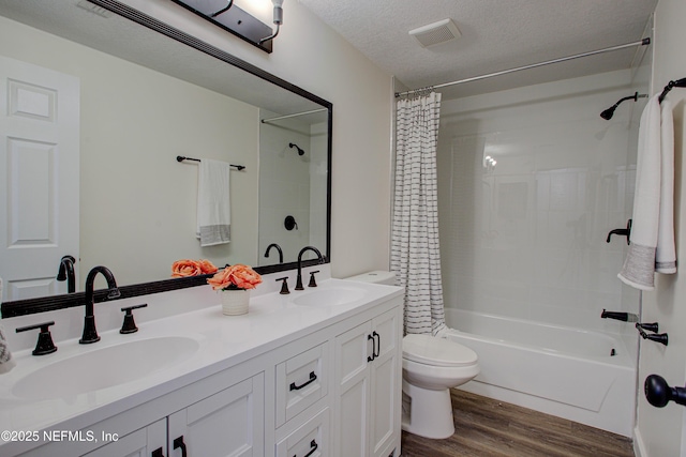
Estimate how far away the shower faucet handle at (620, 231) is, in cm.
202.9
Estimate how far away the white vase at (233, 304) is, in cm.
124.8
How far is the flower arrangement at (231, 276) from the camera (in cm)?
123.4
